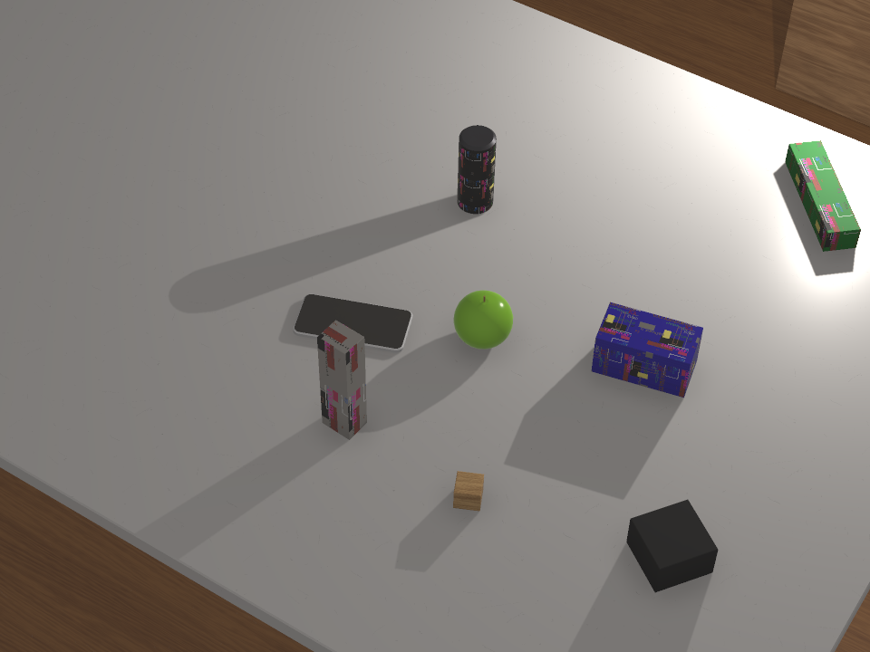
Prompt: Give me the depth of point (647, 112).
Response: Roughly 8.8 feet from the viewpoint.

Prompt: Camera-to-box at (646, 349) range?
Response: Looks like 7.5 feet.

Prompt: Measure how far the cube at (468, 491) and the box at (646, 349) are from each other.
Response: It's about 1.0 feet.

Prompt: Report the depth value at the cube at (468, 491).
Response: The depth is 7.1 feet.

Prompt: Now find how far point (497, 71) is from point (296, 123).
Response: Somewhere around 1.1 feet.

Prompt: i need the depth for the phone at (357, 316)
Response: That's 7.8 feet.

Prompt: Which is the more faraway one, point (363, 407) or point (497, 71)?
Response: Point (497, 71) sits farther back.

